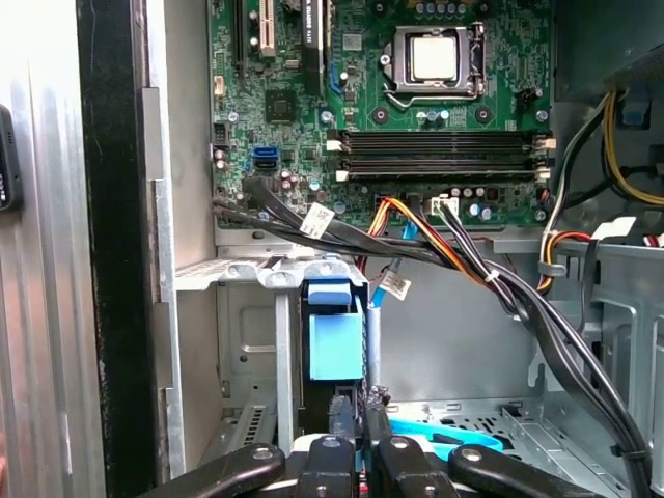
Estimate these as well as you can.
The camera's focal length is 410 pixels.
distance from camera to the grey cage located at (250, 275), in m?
0.158 m.

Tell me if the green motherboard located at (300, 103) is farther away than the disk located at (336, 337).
Yes.

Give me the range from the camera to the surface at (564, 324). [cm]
23.2 cm.

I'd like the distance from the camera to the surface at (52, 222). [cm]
30.7 cm.

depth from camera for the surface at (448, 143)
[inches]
11.4 in.

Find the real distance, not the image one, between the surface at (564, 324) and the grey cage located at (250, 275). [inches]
7.2 in.

